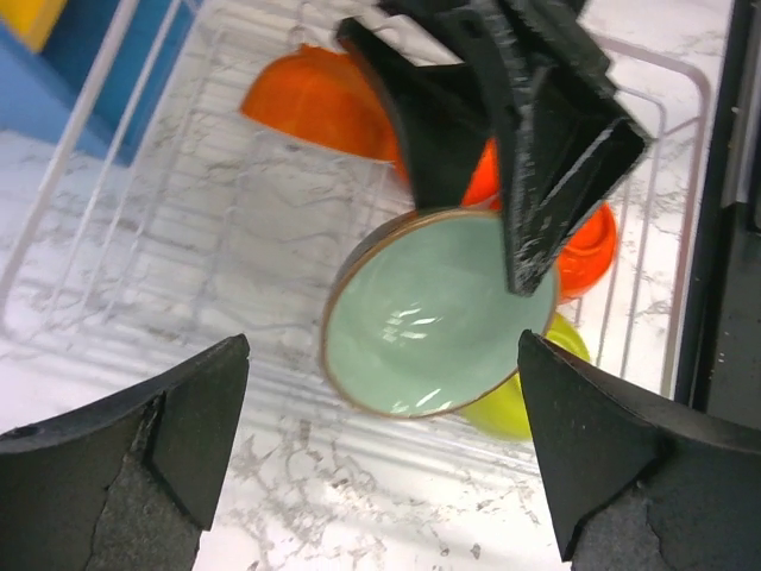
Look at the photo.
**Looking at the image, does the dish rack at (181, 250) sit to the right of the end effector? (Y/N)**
N

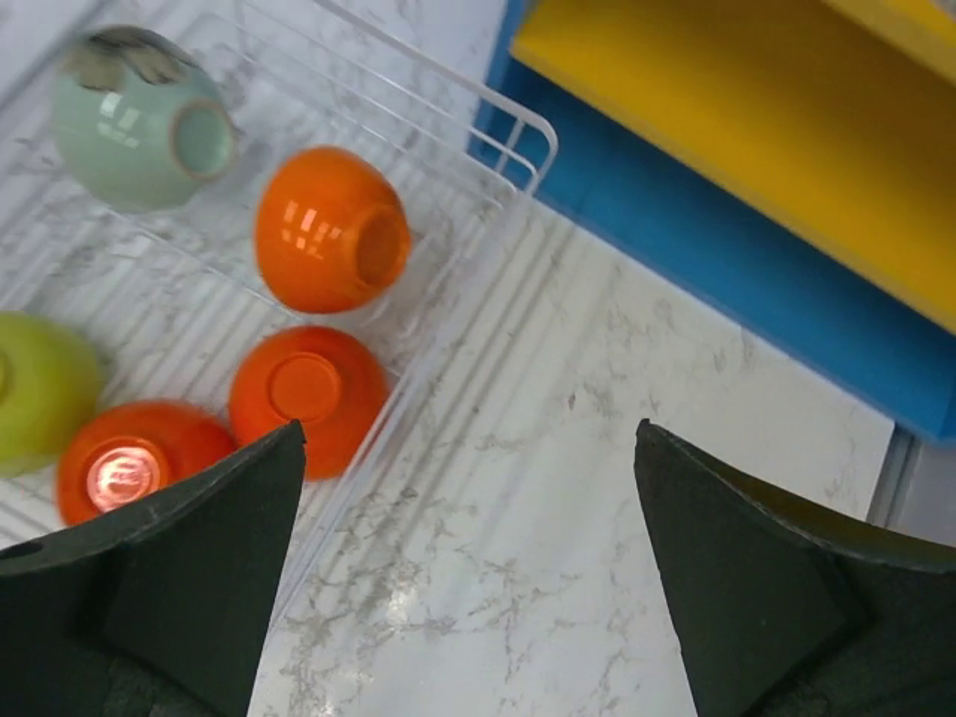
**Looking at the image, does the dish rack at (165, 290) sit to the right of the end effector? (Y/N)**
N

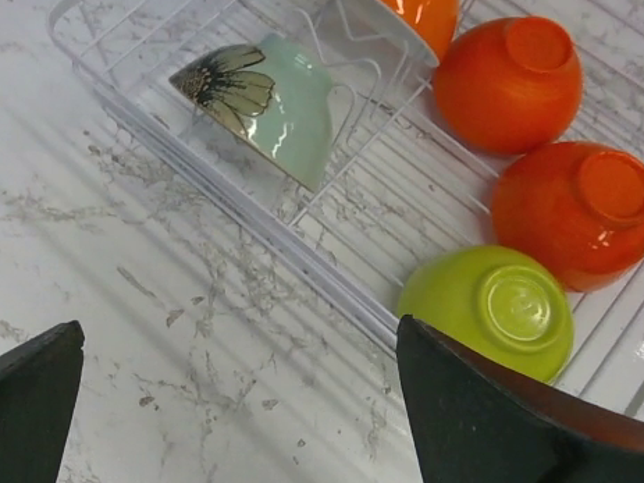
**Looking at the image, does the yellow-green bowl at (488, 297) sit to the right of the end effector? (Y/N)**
Y

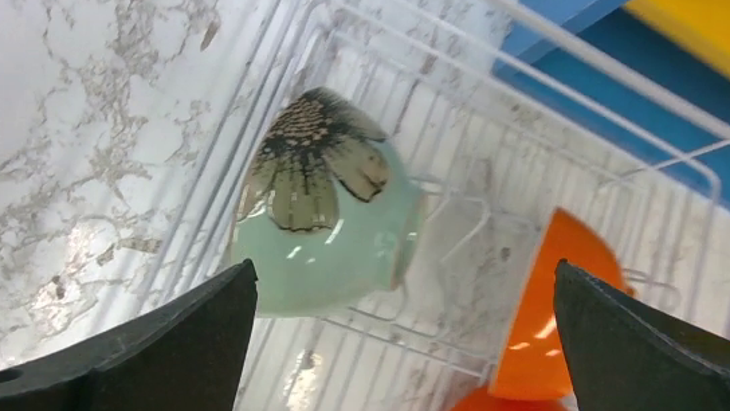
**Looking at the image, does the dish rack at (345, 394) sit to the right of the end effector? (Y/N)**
N

